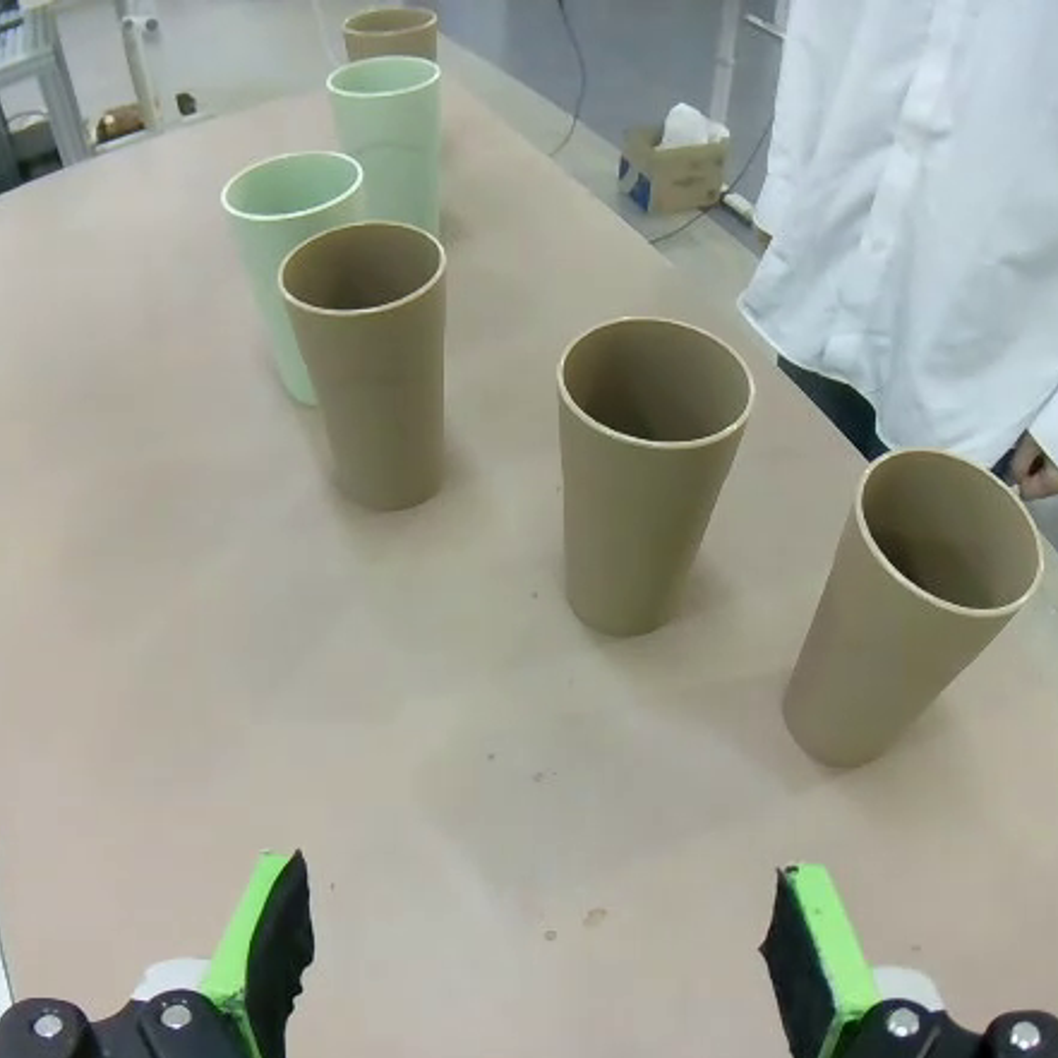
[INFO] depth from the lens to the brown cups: 14 inches
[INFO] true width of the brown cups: 3 inches
